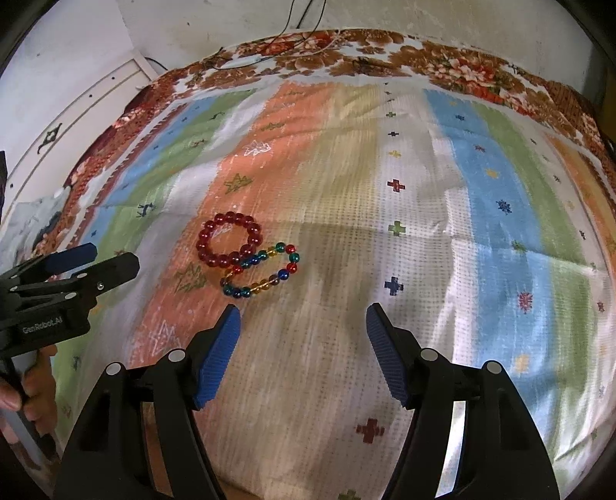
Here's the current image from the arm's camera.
How far does the camera sit from the cloth near (481, 231)?
=> 191 millimeters
I'd like the distance from the camera to the surface at (488, 303).
=> 158 millimeters
does the surface at (285, 155) exceed 140 millimeters in distance from the camera
Return a boolean.
=> True
Tell me which of the surface at (461, 138) and the surface at (361, 285) is more distant from the lens.
=> The surface at (461, 138)
In terms of depth, which comes first from the camera: the surface at (154, 372) or the surface at (170, 283)?
=> The surface at (154, 372)
Report the depth value at the surface at (461, 286).
=> 170 millimeters
Could you tell me how far apart the cloth near (481, 231) and the surface at (461, 138) really are?
=> 183 millimeters
